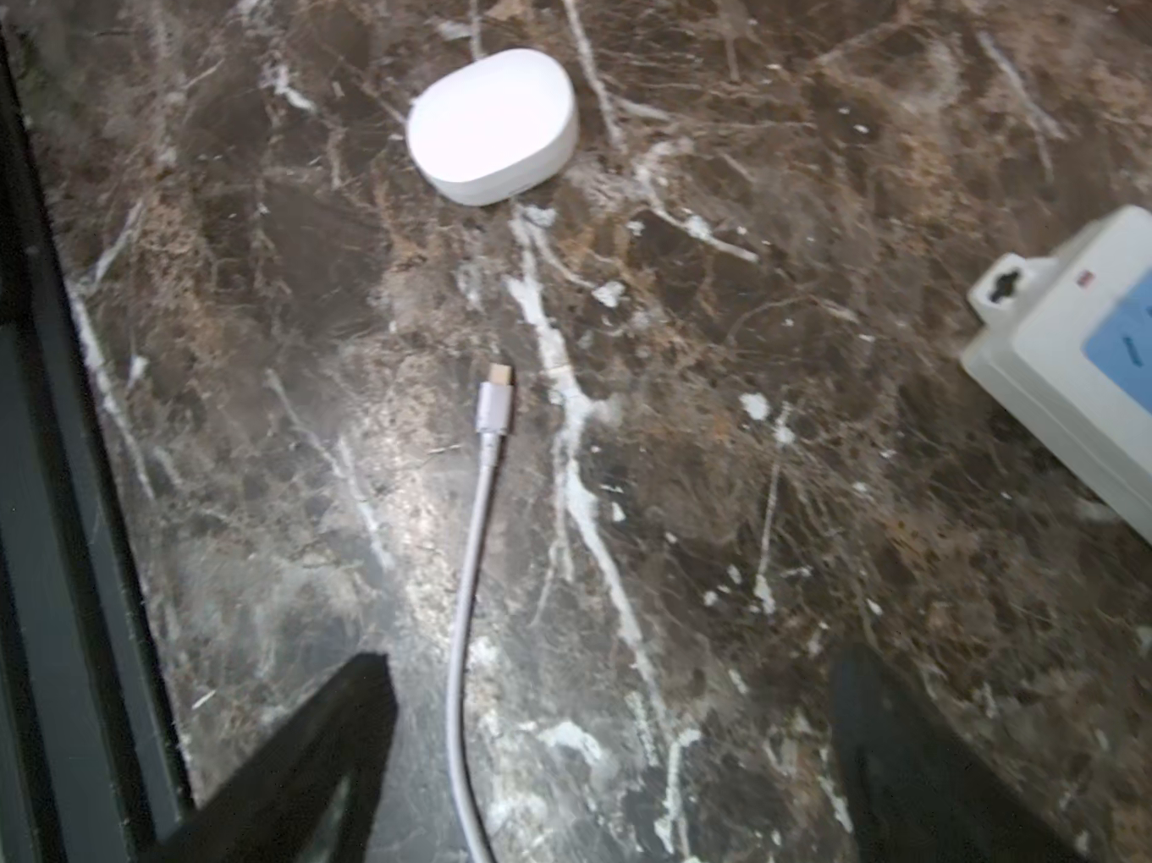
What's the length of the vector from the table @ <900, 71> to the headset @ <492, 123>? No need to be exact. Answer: About 15 centimetres.
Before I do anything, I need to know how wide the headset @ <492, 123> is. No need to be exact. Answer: About 6 centimetres.
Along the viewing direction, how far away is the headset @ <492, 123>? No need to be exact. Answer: About 20 centimetres.
